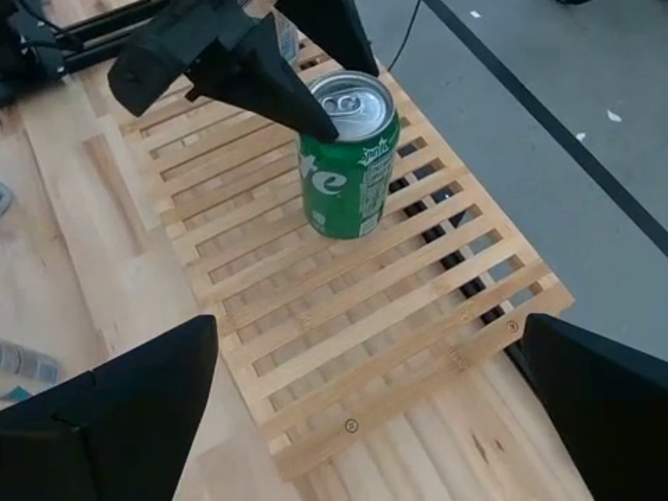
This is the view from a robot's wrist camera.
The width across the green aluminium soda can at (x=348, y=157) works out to 0.059 m.
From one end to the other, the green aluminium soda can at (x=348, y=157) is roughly 0.117 m.
